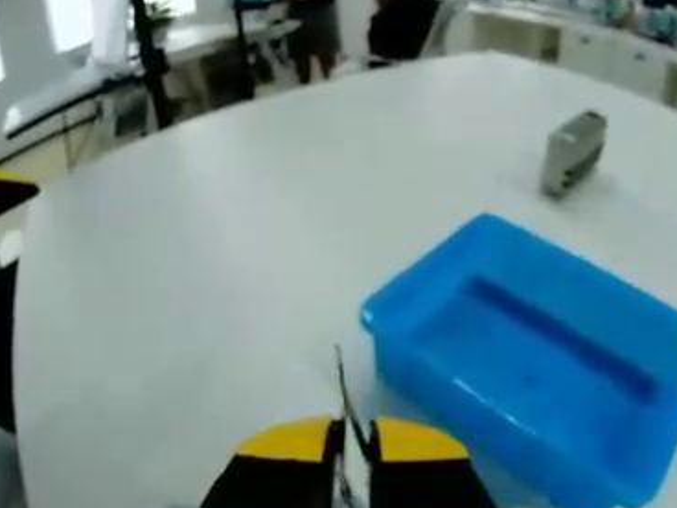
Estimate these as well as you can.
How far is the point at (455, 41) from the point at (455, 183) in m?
Somewhere around 2.66 metres.

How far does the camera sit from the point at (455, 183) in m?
Estimated at 0.39 metres.

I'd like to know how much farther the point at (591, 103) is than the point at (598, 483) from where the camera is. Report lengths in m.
Just about 0.49 metres.

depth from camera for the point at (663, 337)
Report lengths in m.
About 0.17 metres from the camera.

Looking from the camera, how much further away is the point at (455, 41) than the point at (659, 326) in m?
About 2.30 metres further away.

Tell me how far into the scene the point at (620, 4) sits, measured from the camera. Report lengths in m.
I'd estimate 2.96 metres.

